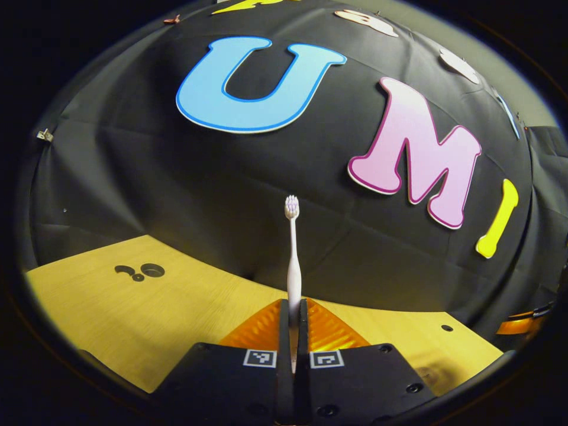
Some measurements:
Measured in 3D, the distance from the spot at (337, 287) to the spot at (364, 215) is 19.7 cm.
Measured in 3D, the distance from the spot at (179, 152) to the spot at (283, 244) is 30.6 cm.
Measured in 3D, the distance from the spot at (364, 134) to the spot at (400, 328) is 52.7 cm.
